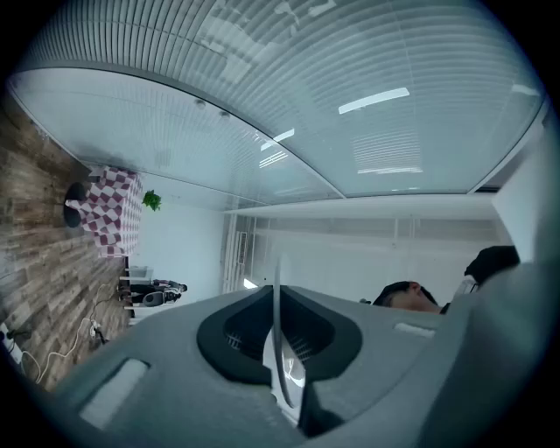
What distance is the spot at (347, 246) from the camera at? I need it in m. No need to be exact.
Looking through the camera, the spot at (347, 246) is about 2.2 meters away.
Could you estimate how much farther the spot at (187, 236) is from the camera than the spot at (389, 215)? I need it in m. No need to be exact.
The range offset of the spot at (187, 236) beyond the spot at (389, 215) is 1.6 meters.
Is the spot at (173, 204) set back farther from the camera than the spot at (326, 287)?
Yes
Report the depth value at the spot at (313, 200). I need it in m. No need to be exact.
The distance between the camera and the spot at (313, 200) comes out to 1.5 meters.
Estimate depth: the spot at (353, 168). I need it in m. No need to be exact.
The z-distance from the camera to the spot at (353, 168) is 0.7 meters.
How far apart are the spot at (353, 168) and the spot at (389, 215) in real space, point to point? I need it in m. No need to be exact.
The spot at (389, 215) lies at a distance from the spot at (353, 168) of about 1.4 meters.
Checking: how far is the spot at (173, 204) from the spot at (187, 236)? I need it in m. No need to be exact.
The estimated distance from the spot at (187, 236) to the spot at (173, 204) is 0.9 meters.
